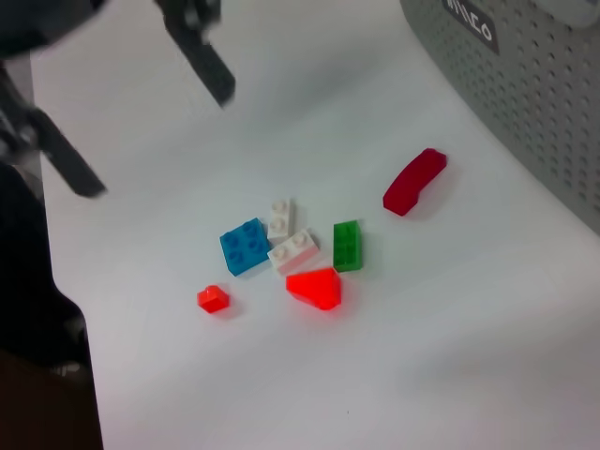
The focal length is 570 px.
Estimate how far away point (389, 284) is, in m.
0.345
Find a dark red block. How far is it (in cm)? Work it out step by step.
Pixel: (415, 180)
Edges: (390, 211), (437, 151)
Size in pixels = √((437 − 390)² + (211 − 151)²) = 76 px
Real size ≈ 5.0 cm
Distance from the camera = focal length × real size ÷ size in pixels = 570 × 5.0 ÷ 76 = 37.5 cm
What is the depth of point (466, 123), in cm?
38.0
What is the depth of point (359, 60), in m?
0.450
